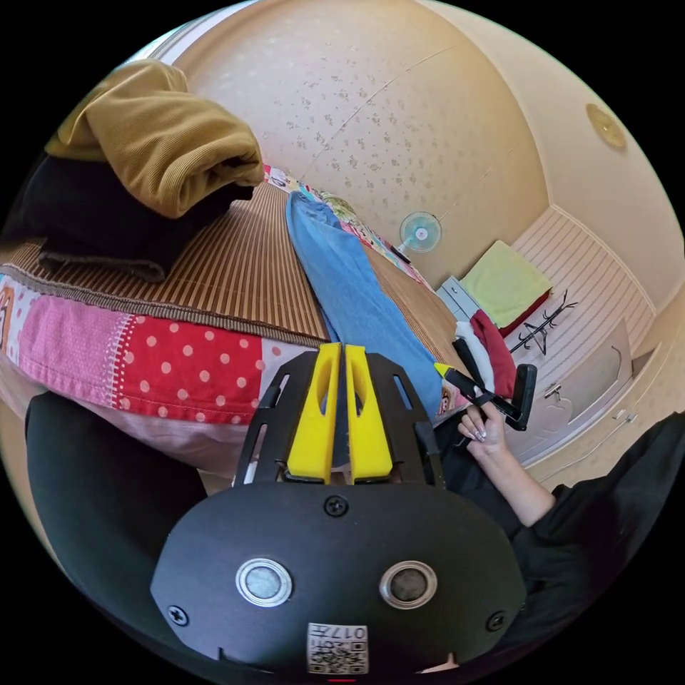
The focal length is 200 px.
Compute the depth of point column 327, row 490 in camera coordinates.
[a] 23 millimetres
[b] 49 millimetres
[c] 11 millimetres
b
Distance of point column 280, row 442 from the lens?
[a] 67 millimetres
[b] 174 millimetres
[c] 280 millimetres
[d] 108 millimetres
a
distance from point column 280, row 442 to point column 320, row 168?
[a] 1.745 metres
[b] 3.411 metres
a
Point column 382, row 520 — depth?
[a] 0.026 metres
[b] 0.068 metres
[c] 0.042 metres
c
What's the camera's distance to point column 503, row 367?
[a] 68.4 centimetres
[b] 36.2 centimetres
a
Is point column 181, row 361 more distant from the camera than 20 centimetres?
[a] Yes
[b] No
b
